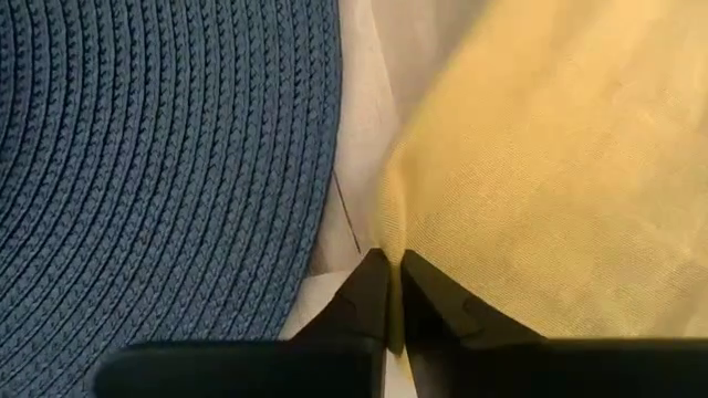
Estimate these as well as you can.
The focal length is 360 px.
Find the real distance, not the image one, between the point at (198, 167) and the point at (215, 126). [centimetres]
1.5 centimeters
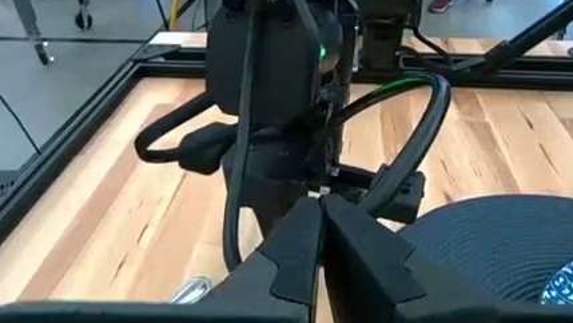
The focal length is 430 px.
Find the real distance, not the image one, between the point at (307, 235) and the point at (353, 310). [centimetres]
1.5 centimeters
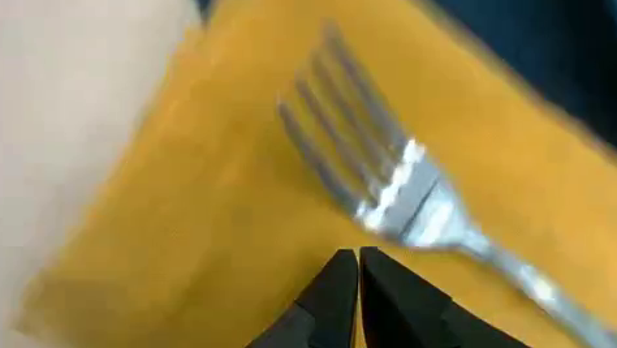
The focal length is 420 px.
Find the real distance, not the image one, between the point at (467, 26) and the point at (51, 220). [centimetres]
14.1 centimeters
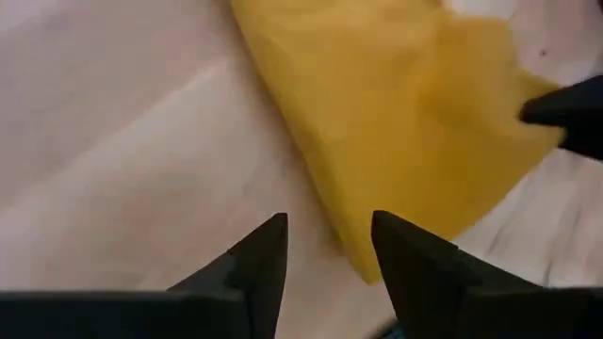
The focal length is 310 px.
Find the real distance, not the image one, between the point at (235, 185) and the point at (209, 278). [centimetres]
5.9 centimeters
